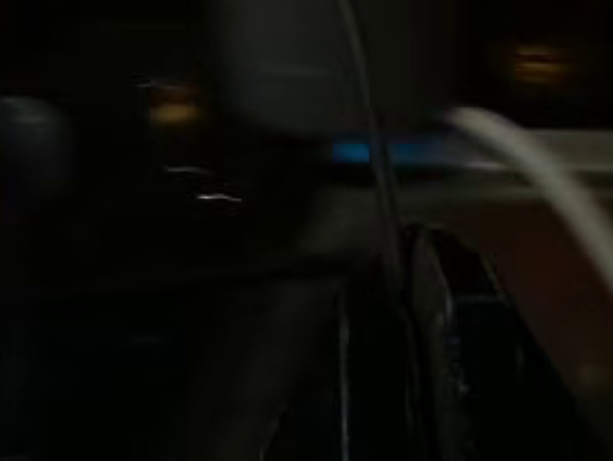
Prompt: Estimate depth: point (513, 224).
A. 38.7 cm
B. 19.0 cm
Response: A. 38.7 cm

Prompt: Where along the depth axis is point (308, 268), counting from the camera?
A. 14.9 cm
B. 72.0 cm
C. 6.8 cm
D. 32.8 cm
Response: D. 32.8 cm

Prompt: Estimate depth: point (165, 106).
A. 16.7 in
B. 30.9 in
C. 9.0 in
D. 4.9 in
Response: A. 16.7 in

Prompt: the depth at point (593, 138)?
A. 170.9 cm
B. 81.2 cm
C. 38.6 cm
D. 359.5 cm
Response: C. 38.6 cm

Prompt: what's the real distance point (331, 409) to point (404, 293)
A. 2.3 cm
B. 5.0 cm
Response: A. 2.3 cm

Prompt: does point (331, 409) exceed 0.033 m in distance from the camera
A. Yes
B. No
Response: A. Yes

